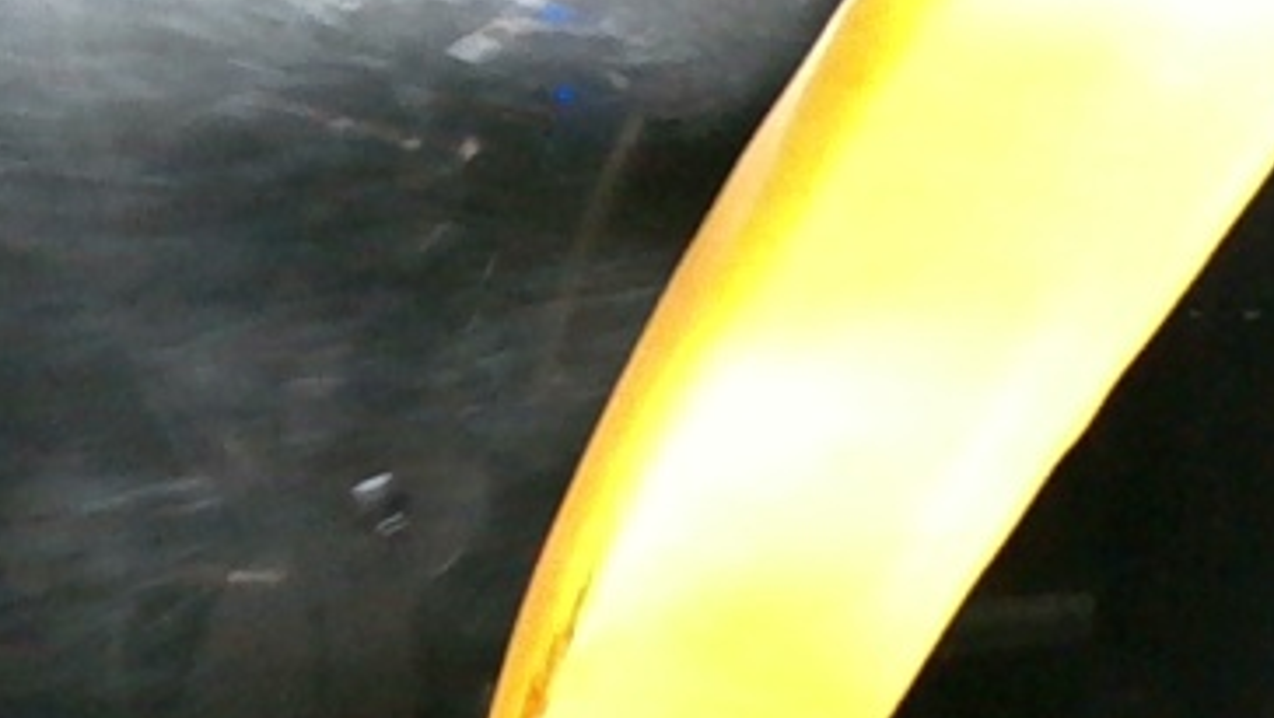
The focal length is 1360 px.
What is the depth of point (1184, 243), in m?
0.104
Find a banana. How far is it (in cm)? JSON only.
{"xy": [1069, 68], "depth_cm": 10.0}
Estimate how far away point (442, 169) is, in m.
0.187
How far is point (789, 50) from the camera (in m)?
0.188
